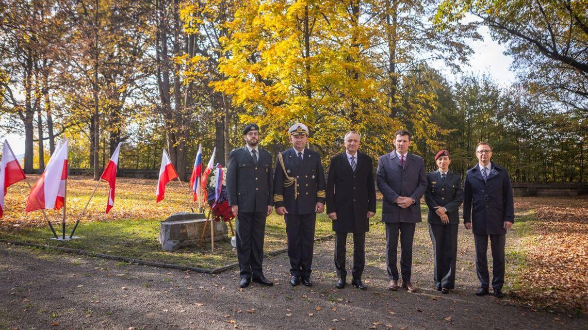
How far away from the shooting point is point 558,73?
17062mm

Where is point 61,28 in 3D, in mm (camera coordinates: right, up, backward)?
(-6009, 3541, -10672)

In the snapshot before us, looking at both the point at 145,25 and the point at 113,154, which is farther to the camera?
the point at 145,25

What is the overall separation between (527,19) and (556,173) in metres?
19.9

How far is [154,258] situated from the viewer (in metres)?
6.93

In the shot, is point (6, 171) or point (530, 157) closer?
point (6, 171)

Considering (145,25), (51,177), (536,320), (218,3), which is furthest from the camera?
(145,25)

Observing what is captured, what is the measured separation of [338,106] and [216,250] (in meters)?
9.08

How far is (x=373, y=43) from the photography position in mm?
14477

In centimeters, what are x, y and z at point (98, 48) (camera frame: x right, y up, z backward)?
(-908, 541, -1919)

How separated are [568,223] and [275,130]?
9635 millimetres

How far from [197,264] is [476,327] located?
4.14 metres

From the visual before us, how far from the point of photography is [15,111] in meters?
12.6

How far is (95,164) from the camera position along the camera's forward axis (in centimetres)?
2194

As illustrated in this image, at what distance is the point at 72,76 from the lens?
16609mm

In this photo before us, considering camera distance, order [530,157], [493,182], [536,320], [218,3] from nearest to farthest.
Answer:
[536,320]
[493,182]
[218,3]
[530,157]

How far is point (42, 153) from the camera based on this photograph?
28.7 meters

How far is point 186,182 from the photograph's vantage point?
24656 millimetres

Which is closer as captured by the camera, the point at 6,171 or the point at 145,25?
the point at 6,171

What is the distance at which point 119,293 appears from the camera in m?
4.91

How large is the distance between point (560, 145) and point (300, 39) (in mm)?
24366

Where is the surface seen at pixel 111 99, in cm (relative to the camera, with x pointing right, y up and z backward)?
(-942, 339, -2125)

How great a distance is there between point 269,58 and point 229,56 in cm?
694
